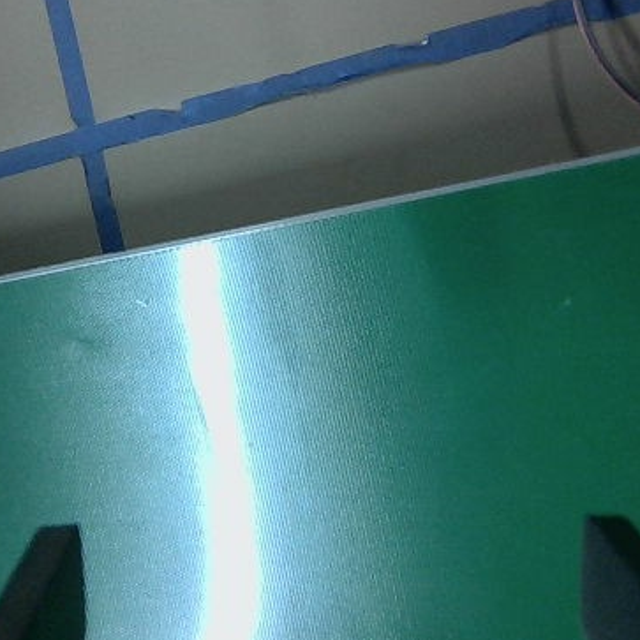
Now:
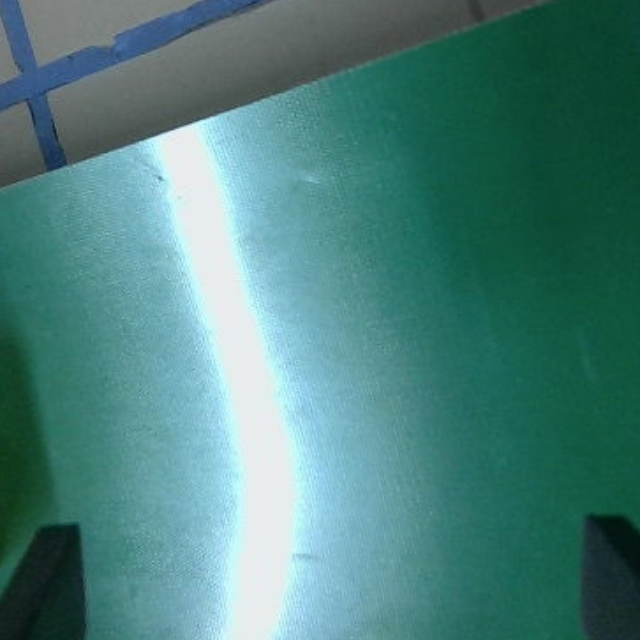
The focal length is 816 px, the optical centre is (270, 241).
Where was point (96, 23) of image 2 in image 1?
[162, 86]
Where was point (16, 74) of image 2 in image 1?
[71, 129]
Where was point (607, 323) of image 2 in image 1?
out of view
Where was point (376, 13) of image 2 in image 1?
[462, 106]
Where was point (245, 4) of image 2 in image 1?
[325, 83]
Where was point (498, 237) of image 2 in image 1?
[617, 364]
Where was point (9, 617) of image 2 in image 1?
on the gripper
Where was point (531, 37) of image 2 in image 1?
out of view
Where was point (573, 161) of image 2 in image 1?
out of view
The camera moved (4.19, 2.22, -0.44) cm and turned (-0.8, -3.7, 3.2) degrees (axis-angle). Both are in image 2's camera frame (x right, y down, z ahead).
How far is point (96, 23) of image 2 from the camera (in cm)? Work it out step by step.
In image 1: (162, 86)
Lens distortion: small
Without the rotation = (162, 86) rotated by (0.8, 3.7, -3.2) degrees = (206, 80)
Disparity in x = 206 - 96 = 110 px
Pixels from centre = 206 - 270 = -64 px
Depth = (focal length · move right - pixels from centre · move ahead) / disparity = (816 · 4.19 - (-64) · (-0.44)) / 110 = (3419.04 - 28.16) / 110 = 3390.88 / 110 = 30.8 cm
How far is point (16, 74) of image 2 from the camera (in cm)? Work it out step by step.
In image 1: (71, 129)
Lens distortion: small
Without the rotation = (71, 129) rotated by (0.8, 3.7, -3.2) degrees = (120, 129)
Disparity in x = 120 - 16 = 104 px
Pixels from centre = 120 - 270 = -150 px
Depth = (focal length · move right - pixels from centre · move ahead) / disparity = (816 · 4.19 - (-150) · (-0.44)) / 104 = (3419.04 - 66) / 104 = 3353.04 / 104 = 32.2 cm
